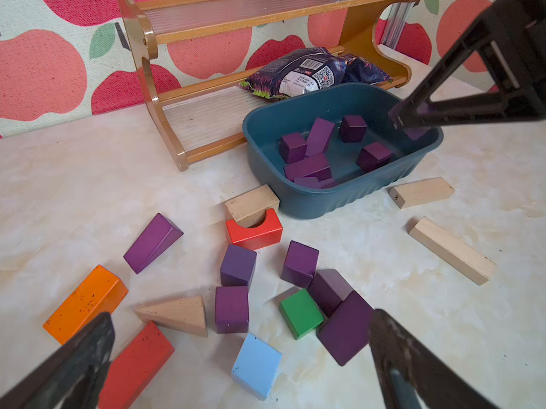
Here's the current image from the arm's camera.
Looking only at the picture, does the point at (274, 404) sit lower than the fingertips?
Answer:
Yes.
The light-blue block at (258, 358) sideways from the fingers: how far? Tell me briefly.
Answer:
About 16mm right.
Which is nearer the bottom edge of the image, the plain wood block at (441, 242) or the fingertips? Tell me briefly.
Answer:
The fingertips are nearer the bottom of the image than the plain wood block at (441, 242).
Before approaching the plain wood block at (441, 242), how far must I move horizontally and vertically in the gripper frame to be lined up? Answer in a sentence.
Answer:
You'd move 222mm right and 95mm down.
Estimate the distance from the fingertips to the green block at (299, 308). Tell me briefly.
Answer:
Approximately 160mm.
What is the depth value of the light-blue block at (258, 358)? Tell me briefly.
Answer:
About 193mm from the camera.
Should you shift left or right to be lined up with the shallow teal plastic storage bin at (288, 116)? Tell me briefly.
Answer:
Right, that's it.
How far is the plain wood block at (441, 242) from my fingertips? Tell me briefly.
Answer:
Around 286mm to the plain wood block at (441, 242).
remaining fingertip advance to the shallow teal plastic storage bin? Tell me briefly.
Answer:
Looks like 310mm.
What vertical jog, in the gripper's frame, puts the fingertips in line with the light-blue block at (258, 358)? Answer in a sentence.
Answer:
Shift 115mm down.
